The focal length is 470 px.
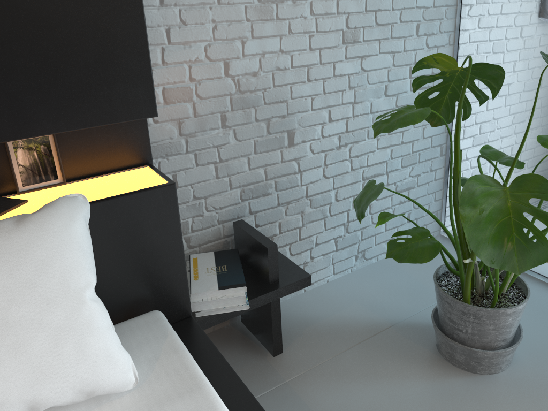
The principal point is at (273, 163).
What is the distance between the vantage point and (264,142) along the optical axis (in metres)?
1.79

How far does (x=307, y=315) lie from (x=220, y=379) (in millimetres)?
806

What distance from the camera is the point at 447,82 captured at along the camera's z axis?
1643 mm

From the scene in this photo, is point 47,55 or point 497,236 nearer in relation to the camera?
point 497,236

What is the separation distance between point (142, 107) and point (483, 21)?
1573 millimetres

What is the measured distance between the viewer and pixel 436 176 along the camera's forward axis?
240 cm

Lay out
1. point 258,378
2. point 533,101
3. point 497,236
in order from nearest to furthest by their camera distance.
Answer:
point 497,236, point 258,378, point 533,101

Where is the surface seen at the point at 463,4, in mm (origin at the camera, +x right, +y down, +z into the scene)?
(861, -722, 2150)

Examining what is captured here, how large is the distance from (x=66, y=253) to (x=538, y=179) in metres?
1.06

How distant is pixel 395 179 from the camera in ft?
7.35

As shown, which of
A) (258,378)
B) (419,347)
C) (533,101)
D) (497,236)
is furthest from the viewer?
(533,101)

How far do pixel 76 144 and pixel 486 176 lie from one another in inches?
43.0

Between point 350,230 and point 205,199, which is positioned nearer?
point 205,199

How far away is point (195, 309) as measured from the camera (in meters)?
1.48

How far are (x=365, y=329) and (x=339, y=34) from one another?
1159mm

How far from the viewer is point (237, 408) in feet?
3.63

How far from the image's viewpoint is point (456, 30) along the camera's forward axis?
2.21 meters

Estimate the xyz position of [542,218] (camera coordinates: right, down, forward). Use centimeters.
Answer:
(59, 12, 103)

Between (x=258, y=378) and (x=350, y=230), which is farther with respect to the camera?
(x=350, y=230)

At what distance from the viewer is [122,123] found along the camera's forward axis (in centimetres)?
141

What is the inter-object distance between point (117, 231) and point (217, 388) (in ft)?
1.55

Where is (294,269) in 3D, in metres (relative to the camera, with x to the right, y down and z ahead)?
(0.07, 0.39, 1.72)

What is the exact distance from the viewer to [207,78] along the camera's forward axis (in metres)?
1.60
